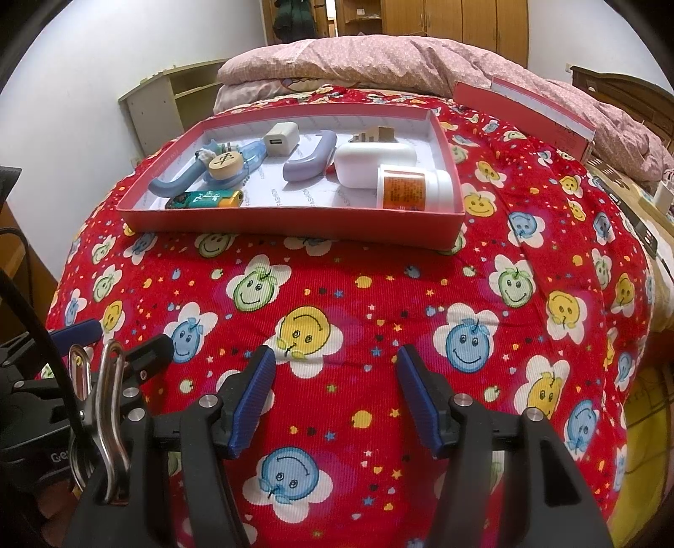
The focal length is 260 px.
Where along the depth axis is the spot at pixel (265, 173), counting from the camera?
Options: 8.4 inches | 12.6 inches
8.4 inches
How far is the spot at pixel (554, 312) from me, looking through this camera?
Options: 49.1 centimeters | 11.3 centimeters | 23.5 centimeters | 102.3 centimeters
11.3 centimeters
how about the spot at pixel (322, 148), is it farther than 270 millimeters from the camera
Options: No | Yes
No
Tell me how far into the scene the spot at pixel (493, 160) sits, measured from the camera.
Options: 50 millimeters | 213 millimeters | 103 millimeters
213 millimeters
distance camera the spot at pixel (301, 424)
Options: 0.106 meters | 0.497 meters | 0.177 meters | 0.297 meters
0.106 meters
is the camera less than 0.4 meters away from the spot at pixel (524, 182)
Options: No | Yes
Yes
